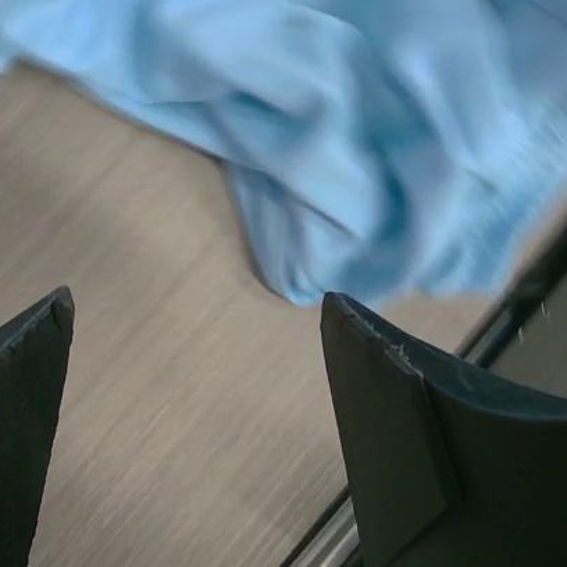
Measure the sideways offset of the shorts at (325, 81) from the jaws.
Right 5 centimetres

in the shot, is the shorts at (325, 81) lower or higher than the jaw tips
Higher

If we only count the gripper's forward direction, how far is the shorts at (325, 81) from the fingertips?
13 centimetres

